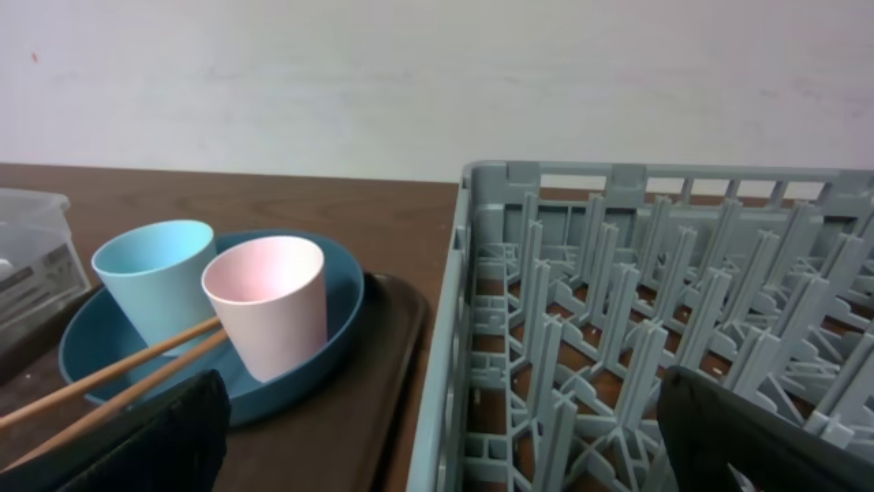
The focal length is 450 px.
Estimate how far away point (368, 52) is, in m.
0.544
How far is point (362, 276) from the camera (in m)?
0.345
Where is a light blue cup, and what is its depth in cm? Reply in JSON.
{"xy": [153, 301], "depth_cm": 28.9}
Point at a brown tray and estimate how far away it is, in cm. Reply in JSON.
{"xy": [310, 450], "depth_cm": 26.9}
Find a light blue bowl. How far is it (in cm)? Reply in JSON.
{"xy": [101, 339], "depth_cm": 31.2}
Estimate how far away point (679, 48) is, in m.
0.484
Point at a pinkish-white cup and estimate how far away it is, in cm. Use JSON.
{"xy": [262, 280], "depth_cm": 31.5}
